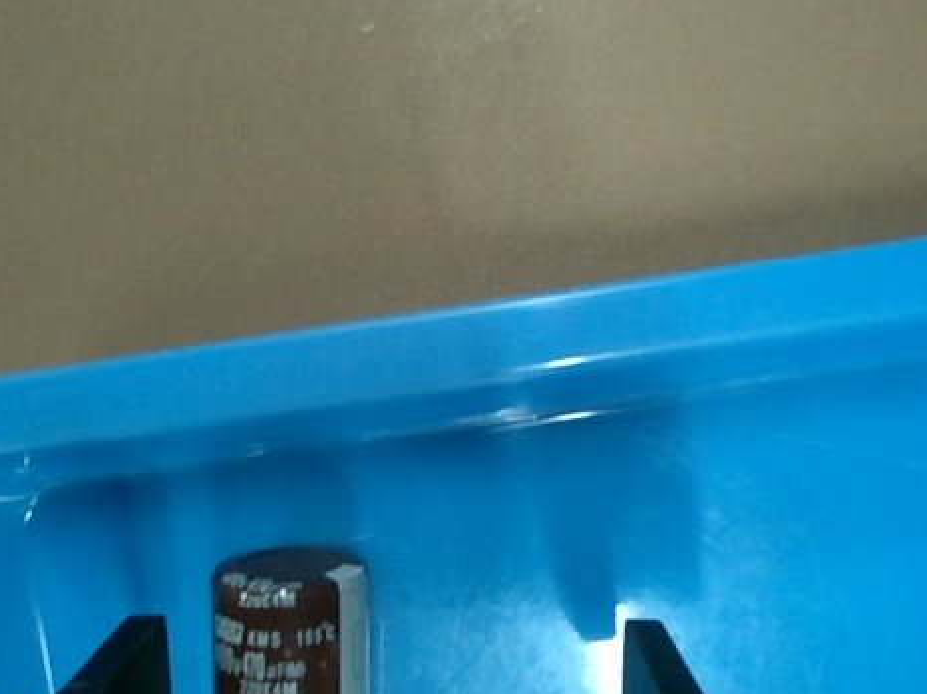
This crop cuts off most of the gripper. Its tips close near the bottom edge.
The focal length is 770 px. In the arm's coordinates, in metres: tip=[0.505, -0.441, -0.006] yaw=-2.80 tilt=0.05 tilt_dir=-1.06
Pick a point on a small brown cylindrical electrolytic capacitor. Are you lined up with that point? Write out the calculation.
Small brown cylindrical electrolytic capacitor: pixel (289, 605)
Spot straight below the gripper: (396, 659)
Gap right in the image ≈ -0.016 m
Gap up in the image ≈ 0.023 m
Image right, in the arm's axes = (cos(yaw), sin(yaw)) = (cos(-2.80), sin(-2.80)) = (-0.942, -0.335)
Image up, in the arm's axes = (-sin(yaw), cos(yaw)) = (0.335, -0.942)
Move = gap right × image right + gap up × image up = -0.016 × (-0.942, -0.335) + 0.023 × (0.335, -0.942) = (0.023, -0.016) m
New position = tip + move = (0.505, -0.441) + (0.023, -0.016) = (0.528, -0.457) m
Length of the move = √(0.023² + (-0.016)²) = 0.028 m
Lined up (within 0.02 m)? 0.028 ≥ 0.02, so no
